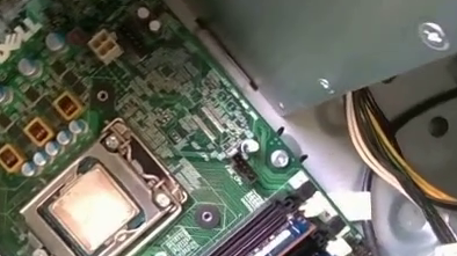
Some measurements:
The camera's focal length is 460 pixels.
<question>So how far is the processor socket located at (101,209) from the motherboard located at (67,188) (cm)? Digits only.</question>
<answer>1.8</answer>
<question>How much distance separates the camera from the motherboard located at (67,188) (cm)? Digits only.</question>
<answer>21.3</answer>
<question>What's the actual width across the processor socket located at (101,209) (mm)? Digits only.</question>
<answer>67</answer>
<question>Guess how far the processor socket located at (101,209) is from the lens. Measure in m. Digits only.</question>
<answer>0.214</answer>
